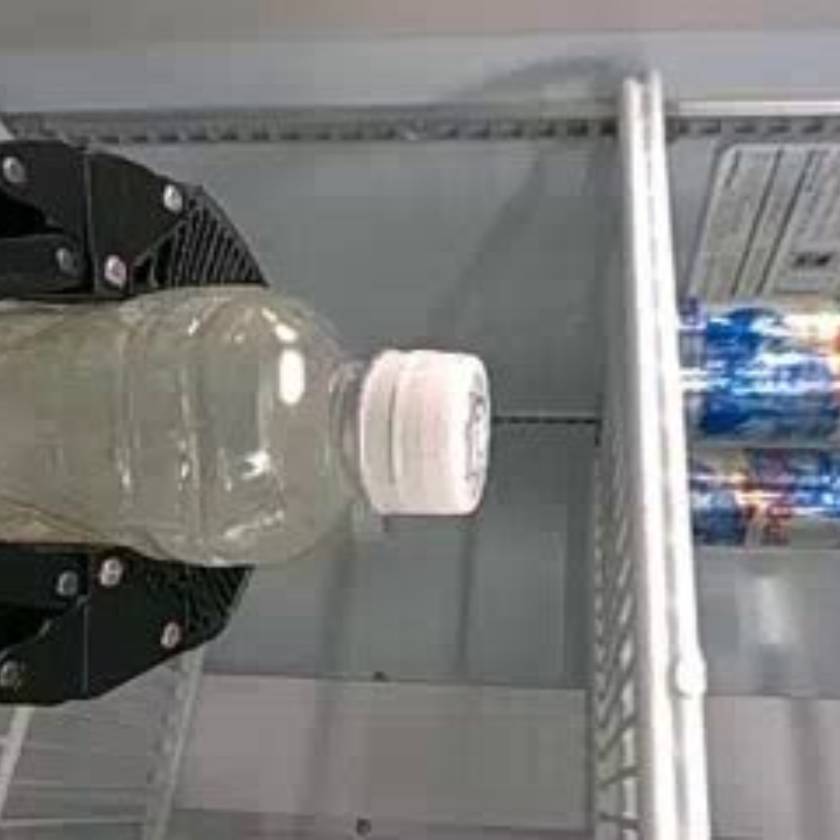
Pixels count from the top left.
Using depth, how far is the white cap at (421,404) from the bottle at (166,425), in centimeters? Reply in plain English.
The direct distance between the white cap at (421,404) and the bottle at (166,425) works out to 4.3 cm.
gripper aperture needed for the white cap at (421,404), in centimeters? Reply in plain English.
Side to side, the width of the white cap at (421,404) is about 2.4 cm.
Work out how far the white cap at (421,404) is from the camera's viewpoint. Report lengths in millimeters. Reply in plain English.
The distance from the camera to the white cap at (421,404) is 136 mm.
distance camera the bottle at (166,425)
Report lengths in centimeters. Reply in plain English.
Along the camera's viewing axis, the bottle at (166,425) is 12.8 cm out.
